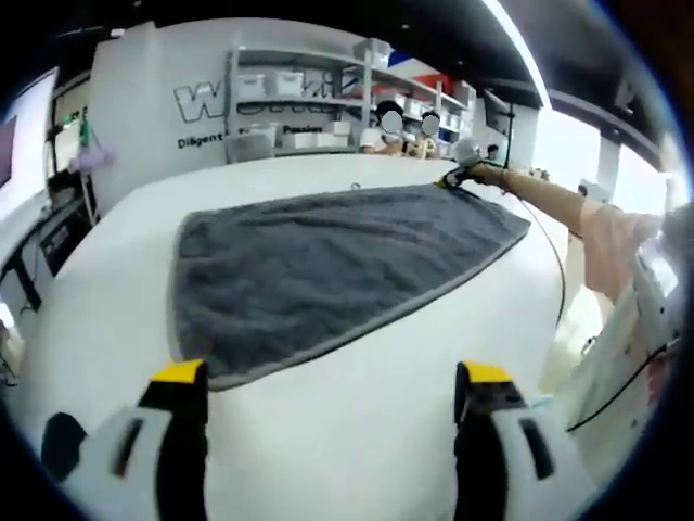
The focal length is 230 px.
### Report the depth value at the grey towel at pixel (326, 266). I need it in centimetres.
21.6cm.

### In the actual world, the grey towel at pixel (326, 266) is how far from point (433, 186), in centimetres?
49.1cm.

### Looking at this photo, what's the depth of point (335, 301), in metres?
0.179m.

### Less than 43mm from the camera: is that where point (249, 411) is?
No.

